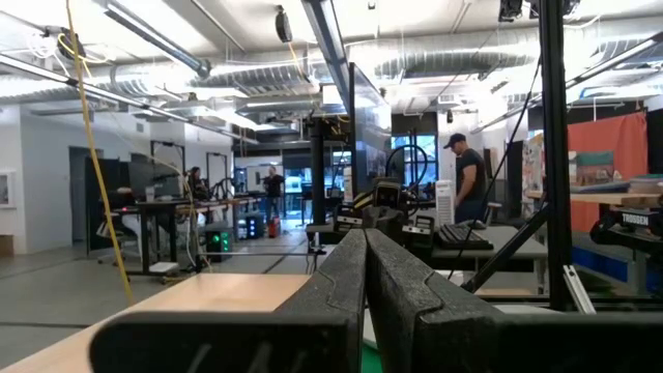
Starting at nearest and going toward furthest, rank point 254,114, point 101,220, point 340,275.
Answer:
point 340,275 < point 101,220 < point 254,114

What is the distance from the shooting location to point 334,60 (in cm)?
356.6

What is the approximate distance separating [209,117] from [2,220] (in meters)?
3.325

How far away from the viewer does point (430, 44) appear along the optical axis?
415.5 cm

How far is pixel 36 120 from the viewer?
514.9 centimetres

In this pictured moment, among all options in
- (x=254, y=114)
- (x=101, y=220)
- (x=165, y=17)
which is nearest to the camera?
(x=165, y=17)

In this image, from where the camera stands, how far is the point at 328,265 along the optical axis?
78 millimetres

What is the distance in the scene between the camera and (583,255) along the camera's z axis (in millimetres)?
2423

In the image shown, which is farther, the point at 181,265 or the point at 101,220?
the point at 101,220

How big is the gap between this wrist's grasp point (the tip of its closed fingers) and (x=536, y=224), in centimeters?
74.1

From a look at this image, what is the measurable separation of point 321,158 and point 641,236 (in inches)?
37.07

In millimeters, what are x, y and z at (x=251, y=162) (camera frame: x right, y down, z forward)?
(-1443, -479, 5840)

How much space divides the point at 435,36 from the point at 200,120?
12.349 ft

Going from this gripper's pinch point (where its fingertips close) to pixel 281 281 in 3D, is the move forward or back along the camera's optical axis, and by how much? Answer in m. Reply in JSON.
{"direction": "forward", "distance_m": 0.376}

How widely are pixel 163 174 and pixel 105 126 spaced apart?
2.241 meters

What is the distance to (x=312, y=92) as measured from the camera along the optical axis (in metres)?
5.205

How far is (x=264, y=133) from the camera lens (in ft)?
19.437

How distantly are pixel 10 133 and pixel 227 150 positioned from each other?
3.083 metres

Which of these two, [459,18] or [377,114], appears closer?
[377,114]

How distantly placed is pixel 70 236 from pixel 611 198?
696.5 centimetres

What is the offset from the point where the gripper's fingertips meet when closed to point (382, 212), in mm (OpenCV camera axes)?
(79, 24, 510)

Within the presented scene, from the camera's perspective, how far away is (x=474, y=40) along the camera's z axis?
4119mm

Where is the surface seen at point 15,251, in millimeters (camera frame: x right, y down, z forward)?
(-4778, 921, 4971)

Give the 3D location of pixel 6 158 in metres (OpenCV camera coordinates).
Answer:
(-4.854, -0.470, 4.924)

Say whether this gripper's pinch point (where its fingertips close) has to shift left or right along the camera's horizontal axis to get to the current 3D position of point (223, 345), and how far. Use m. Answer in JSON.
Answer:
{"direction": "left", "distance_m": 0.022}

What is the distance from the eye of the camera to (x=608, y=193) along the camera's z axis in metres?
2.172
